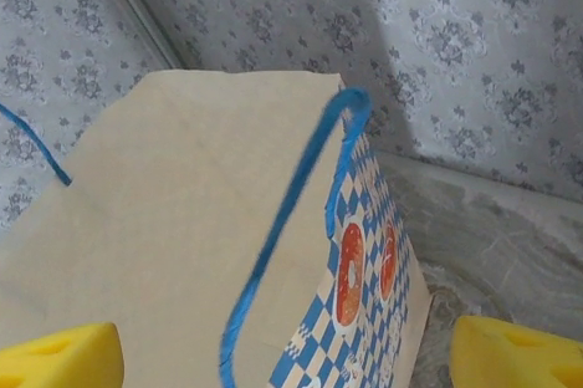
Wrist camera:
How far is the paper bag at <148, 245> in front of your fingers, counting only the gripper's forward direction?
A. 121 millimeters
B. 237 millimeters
B

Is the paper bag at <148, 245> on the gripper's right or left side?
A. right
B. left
B

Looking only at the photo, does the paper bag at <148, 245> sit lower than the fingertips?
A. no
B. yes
A

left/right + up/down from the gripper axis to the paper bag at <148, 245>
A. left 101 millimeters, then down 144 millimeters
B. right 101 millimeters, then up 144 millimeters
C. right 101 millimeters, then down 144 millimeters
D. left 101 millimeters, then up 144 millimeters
A

